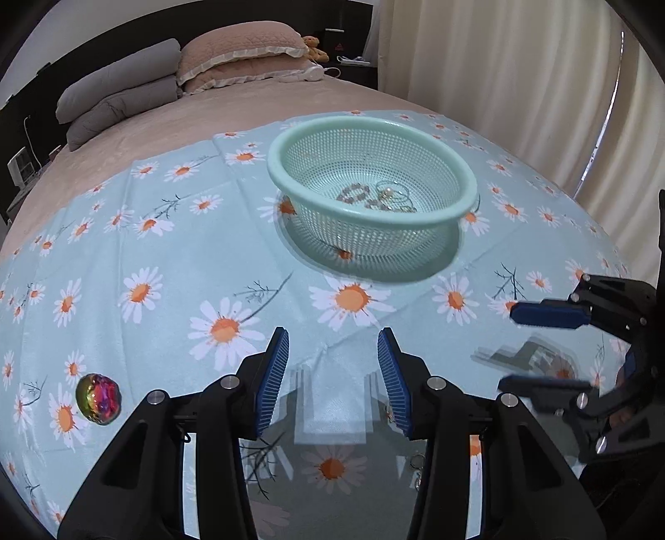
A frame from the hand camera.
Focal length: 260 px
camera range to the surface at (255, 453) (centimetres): 13
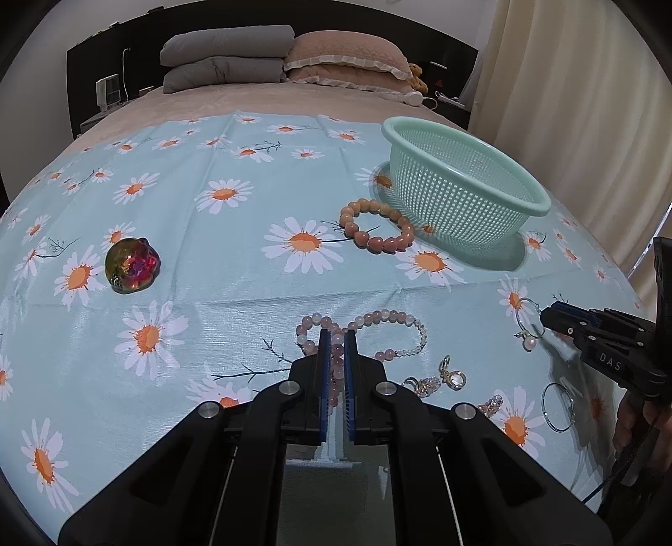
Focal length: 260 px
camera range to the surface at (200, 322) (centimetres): 14
